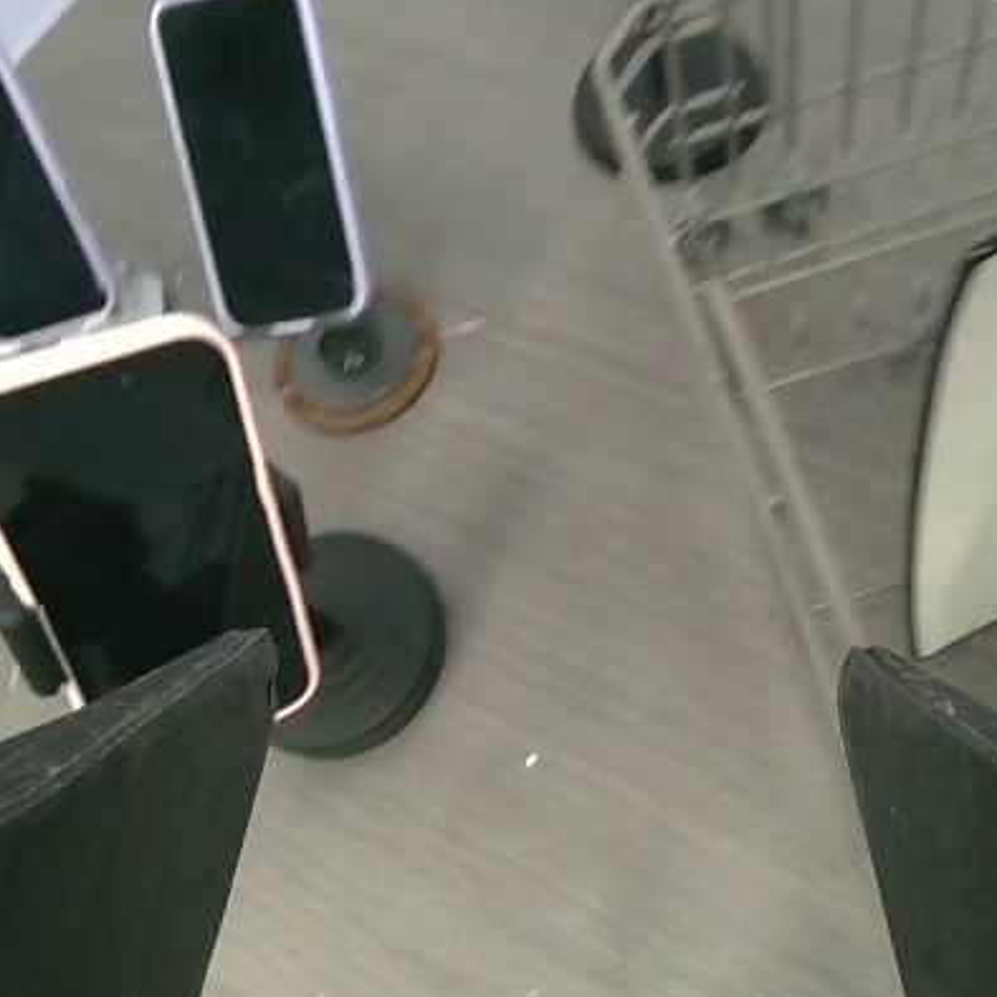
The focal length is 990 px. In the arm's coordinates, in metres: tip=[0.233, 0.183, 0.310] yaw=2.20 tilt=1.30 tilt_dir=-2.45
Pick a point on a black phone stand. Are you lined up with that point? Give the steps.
Black phone stand: at (350, 378)
Going straight down, the gripper lands at: (697, 867)
Error right in the image ≈ -0.174 m
Error up in the image ≈ 0.249 m
Image right, in the arm's axes = (cos(yaw), sin(yaw)) = (cos(2.20), sin(2.20)) = (-0.589, 0.808)
Image up, in the arm's axes = (-sin(yaw), cos(yaw)) = (-0.808, -0.589)
Move = error right · image right + error up · image up = -0.174 · (-0.589, 0.808) + 0.249 · (-0.808, -0.589) = (-0.099, -0.287) m
Target = tip + move = (0.233, 0.183) + (-0.099, -0.287) = (0.134, -0.104) m
Length of the move = √((-0.099)² + (-0.287)²) = 0.304 m
Lined up (within 0.02 m)? 0.304 ≥ 0.02, so no
